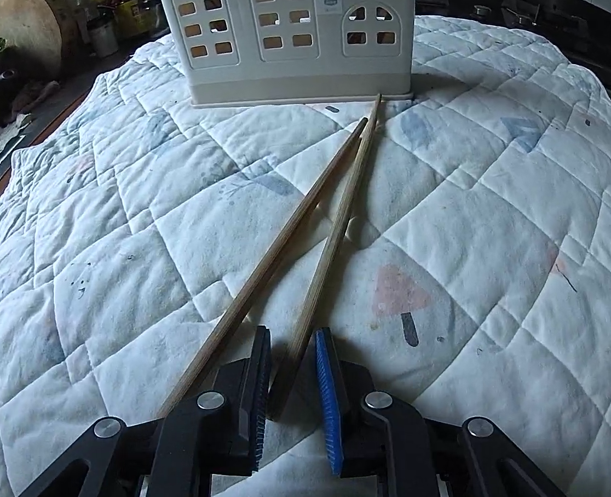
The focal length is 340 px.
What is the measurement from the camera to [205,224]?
0.173 m

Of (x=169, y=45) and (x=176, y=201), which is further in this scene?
(x=169, y=45)

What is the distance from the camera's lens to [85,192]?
0.212 m

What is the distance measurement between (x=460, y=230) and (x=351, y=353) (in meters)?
0.084

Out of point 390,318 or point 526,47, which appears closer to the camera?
point 390,318

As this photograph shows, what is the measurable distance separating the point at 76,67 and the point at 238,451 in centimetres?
89.5

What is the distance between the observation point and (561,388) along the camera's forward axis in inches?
3.95

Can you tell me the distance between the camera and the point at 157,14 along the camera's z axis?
599mm

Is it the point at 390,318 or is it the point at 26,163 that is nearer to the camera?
the point at 390,318

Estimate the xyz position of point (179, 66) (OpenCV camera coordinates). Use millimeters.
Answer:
(-159, -236, 367)

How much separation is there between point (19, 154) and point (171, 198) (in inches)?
9.91

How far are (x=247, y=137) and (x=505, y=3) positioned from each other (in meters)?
0.996

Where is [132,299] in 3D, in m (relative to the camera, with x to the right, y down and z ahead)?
(-0.083, 0.025, 0.147)

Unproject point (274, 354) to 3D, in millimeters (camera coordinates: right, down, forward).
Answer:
(-12, 40, 125)

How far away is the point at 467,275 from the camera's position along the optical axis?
0.140 meters

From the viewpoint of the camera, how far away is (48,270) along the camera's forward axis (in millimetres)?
167

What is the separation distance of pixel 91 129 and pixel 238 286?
0.280m

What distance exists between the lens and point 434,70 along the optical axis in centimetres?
28.5

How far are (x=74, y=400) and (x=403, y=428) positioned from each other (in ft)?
0.457

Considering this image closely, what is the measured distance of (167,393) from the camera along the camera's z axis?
0.117m

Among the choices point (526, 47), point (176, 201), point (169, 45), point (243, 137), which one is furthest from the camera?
point (169, 45)

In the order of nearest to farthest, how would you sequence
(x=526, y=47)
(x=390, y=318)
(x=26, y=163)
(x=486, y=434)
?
1. (x=486, y=434)
2. (x=390, y=318)
3. (x=26, y=163)
4. (x=526, y=47)

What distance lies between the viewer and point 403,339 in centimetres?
12.3
